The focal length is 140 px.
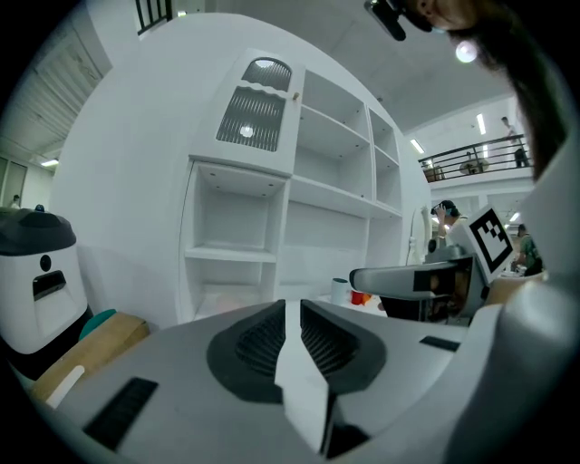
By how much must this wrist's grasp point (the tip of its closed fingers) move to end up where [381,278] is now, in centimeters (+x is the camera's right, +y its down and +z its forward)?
(8.1, -0.8, 0.7)

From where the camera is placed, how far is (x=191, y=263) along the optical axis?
358mm

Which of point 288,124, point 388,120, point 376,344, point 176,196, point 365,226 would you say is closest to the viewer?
point 376,344

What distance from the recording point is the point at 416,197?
123.4cm

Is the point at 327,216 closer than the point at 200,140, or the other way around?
the point at 200,140

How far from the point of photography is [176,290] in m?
0.288

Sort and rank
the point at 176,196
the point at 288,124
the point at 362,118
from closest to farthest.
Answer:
the point at 288,124, the point at 176,196, the point at 362,118

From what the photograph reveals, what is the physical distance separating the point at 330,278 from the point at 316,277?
97 millimetres

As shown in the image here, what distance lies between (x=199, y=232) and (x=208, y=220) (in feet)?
0.331

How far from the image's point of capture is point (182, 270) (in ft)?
0.985

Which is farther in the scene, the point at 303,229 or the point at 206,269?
the point at 303,229

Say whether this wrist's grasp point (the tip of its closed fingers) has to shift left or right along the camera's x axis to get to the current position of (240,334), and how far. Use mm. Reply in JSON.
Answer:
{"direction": "left", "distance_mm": 33}

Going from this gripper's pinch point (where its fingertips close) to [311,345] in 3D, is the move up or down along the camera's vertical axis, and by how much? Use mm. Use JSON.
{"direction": "down", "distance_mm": 36}

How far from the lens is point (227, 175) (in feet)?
1.208

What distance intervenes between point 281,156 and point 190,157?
0.252m

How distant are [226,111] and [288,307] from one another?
2.539 feet

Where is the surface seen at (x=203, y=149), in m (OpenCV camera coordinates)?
(-0.231, -0.222, 0.292)

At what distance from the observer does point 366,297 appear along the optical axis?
0.607 metres

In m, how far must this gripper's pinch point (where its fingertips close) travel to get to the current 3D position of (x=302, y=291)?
0.637

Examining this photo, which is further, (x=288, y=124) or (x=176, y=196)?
(x=176, y=196)

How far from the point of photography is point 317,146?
648mm

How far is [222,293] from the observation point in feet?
1.782

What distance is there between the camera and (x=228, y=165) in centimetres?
33.4

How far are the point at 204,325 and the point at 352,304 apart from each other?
740 millimetres

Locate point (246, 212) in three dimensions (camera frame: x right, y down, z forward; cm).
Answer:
(-19.2, -8.9, 57.8)

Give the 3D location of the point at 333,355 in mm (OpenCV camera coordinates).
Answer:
(26, 75, 64)

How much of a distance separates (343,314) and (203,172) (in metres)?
0.454
